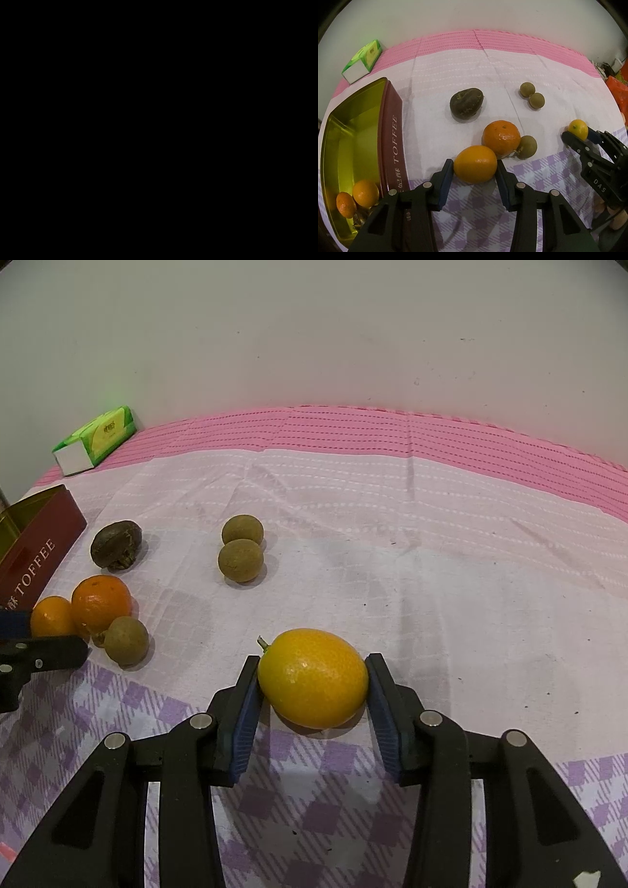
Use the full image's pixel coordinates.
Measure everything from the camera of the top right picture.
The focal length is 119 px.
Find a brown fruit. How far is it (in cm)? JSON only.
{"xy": [527, 148], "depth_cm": 11.6}
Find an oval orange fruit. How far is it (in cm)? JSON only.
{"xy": [475, 164], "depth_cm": 9.7}
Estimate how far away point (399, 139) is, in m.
0.128
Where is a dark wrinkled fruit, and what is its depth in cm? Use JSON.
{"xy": [466, 105], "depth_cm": 12.7}
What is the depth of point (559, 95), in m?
0.179
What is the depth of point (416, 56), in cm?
21.3
